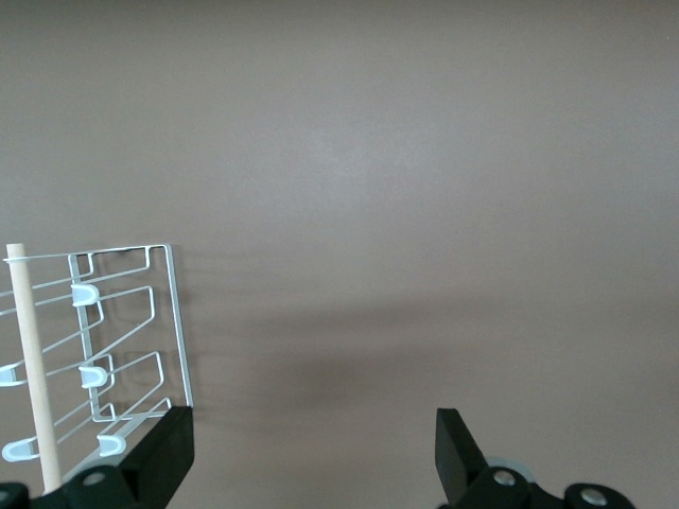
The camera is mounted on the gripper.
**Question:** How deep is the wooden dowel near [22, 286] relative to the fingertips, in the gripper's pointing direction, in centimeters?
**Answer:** roughly 16.7 cm

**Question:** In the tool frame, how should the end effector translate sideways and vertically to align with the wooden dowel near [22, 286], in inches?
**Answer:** left 9.8 in, then up 1.0 in

